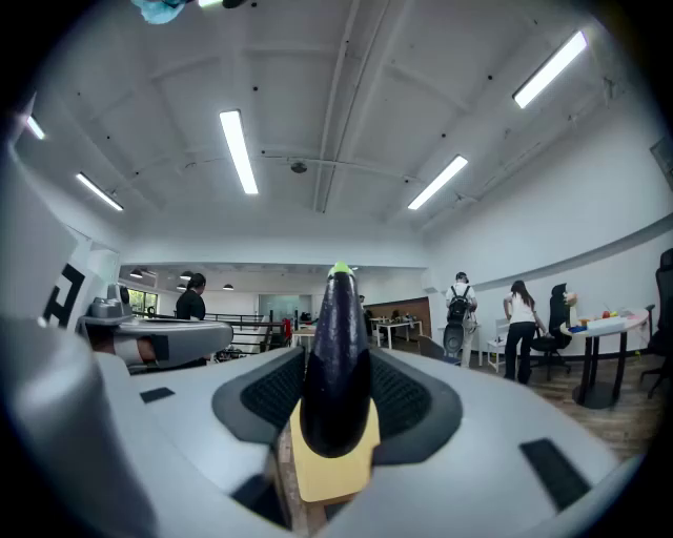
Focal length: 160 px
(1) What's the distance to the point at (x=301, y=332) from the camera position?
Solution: 3.450 meters from the camera.
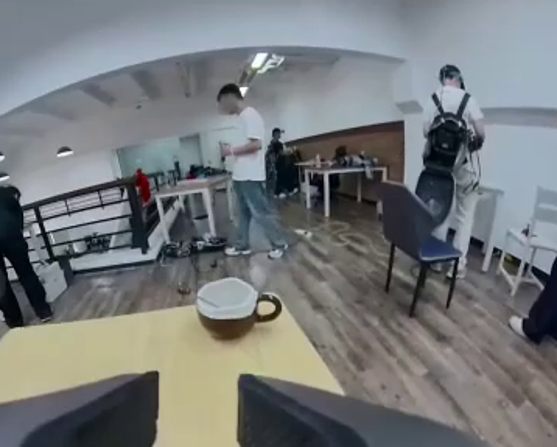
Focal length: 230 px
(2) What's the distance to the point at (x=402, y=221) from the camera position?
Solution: 1.456 meters from the camera.
